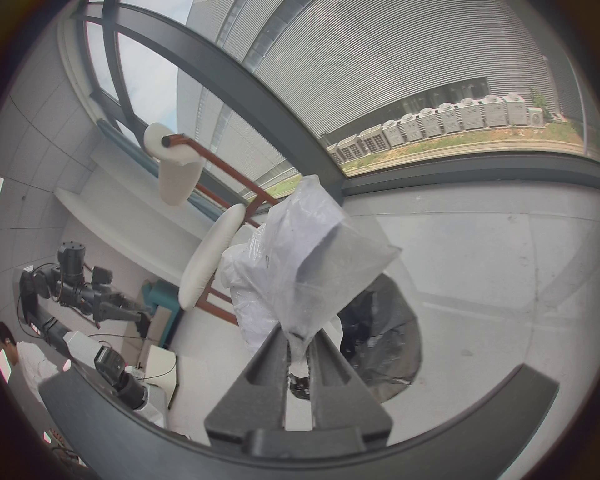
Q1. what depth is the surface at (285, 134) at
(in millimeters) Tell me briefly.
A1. The camera is 630 mm from the surface at (285, 134).

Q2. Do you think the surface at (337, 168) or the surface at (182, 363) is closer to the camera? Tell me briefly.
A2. Looks like the surface at (337, 168).

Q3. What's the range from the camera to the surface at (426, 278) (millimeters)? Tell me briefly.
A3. It's 378 mm away.

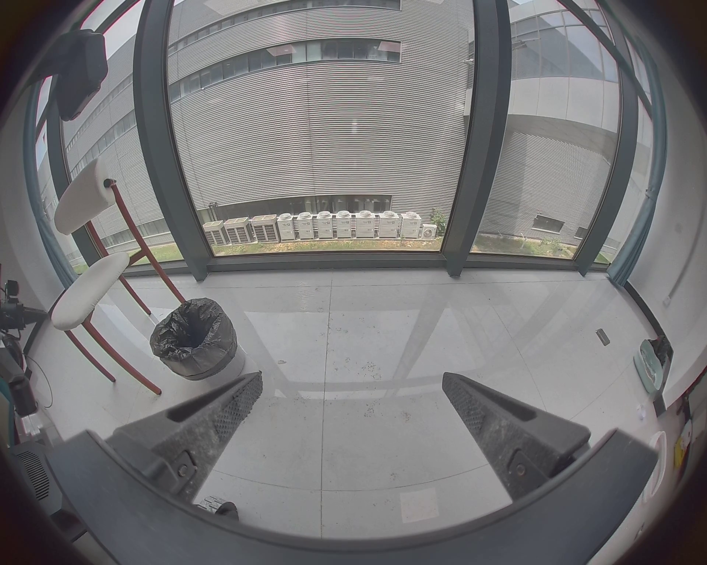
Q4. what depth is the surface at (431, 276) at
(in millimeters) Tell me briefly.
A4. The camera is 976 mm from the surface at (431, 276).

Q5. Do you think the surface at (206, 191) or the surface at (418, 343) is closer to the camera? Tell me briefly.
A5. Looks like the surface at (418, 343).

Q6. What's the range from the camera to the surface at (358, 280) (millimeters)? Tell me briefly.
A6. It's 954 mm away.

